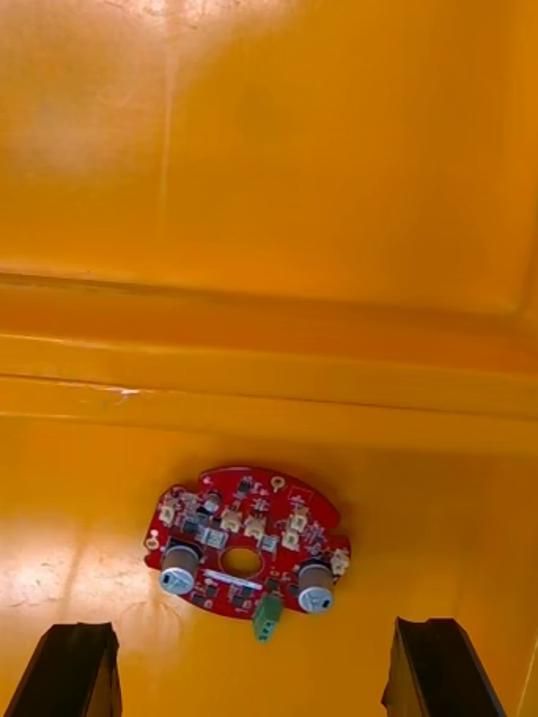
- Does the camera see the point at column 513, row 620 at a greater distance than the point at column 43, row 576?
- nope
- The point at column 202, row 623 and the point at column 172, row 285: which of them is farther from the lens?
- I think the point at column 202, row 623.
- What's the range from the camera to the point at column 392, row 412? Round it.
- Close to 0.21 metres.
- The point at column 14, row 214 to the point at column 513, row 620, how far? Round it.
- About 0.26 metres.
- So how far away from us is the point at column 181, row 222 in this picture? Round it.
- 0.25 metres from the camera.
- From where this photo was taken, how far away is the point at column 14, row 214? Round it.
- I'd estimate 0.25 metres.
